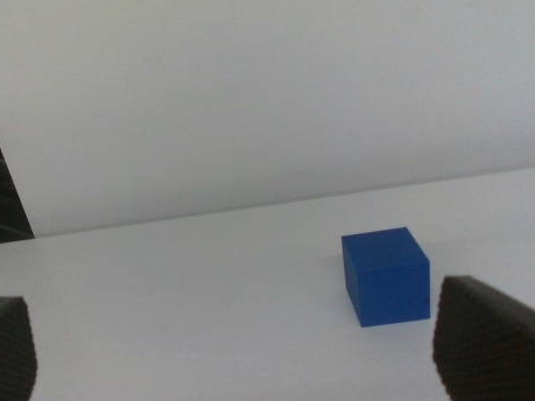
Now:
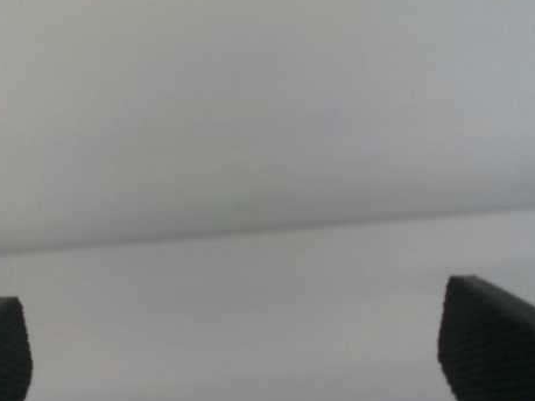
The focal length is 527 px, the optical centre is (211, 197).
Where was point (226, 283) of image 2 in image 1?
[286, 246]
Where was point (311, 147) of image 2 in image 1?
[369, 105]
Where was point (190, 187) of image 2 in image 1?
[244, 156]
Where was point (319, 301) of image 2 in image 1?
hidden
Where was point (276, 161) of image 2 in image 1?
[333, 123]
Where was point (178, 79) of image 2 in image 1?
[226, 43]
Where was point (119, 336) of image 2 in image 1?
[179, 299]
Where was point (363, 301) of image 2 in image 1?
[435, 254]
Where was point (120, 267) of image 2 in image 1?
[178, 237]
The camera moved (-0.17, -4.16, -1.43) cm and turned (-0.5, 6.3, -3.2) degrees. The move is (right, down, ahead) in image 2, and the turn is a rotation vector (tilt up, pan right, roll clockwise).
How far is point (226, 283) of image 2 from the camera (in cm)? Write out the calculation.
In image 1: (286, 246)
Lens distortion: small
Without the rotation = (286, 246) rotated by (0.5, -6.3, 3.2) degrees = (225, 243)
Parallax in y = 243 - 283 = -40 px
Pixels from centre = 243 - 197 = 46 px
Depth = (focal length · move down - pixels from centre · move ahead) / parallax = (527 · (-4.16) - 46 · (-1.43)) / (-40) = (-2192.32 - (-65.78)) / (-40) = -2126.54 / (-40) = 53.2 cm
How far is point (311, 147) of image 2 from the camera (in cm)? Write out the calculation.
In image 1: (369, 105)
Lens distortion: small
Without the rotation = (369, 105) rotated by (0.5, -6.3, 3.2) degrees = (313, 110)
Parallax in y = 110 - 147 = -37 px
Pixels from centre = 110 - 197 = -87 px
Depth = (focal length · move down - pixels from centre · move ahead) / parallax = (527 · (-4.16) - (-87) · (-1.43)) / (-37) = (-2192.32 - 124.41) / (-37) = -2316.73 / (-37) = 62.6 cm
